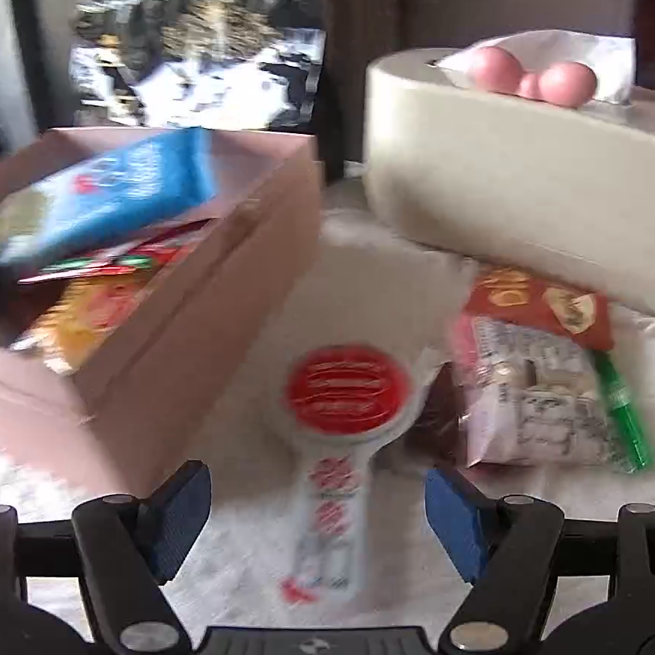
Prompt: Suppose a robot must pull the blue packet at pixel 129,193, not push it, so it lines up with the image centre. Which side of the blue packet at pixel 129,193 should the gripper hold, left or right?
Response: right

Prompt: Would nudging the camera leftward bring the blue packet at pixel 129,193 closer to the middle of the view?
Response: yes

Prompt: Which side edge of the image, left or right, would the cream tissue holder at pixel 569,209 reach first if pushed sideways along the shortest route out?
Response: right

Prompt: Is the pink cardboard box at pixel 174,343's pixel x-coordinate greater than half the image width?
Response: no

